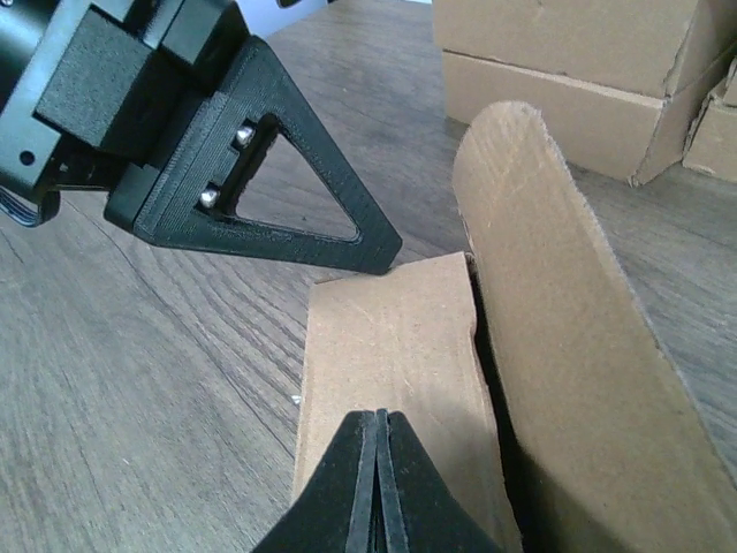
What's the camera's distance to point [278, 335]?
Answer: 28.5cm.
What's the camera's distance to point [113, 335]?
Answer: 31.0cm.
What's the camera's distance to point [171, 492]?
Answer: 23.0cm.
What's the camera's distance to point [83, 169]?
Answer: 11.5cm.
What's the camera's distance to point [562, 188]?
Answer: 10.2cm.
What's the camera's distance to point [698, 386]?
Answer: 22.0cm.
